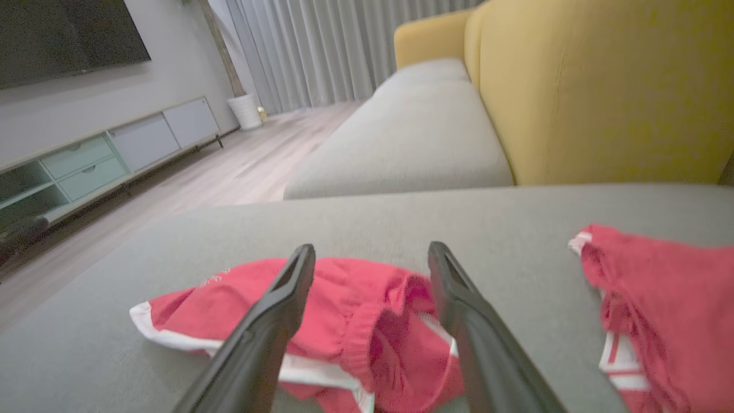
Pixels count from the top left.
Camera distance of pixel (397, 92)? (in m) The depth is 1.362m.
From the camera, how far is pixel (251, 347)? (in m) Somewhere near 0.066m.
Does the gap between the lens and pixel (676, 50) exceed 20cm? yes
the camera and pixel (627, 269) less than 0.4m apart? yes
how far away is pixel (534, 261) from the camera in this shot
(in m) Close to 0.281m.
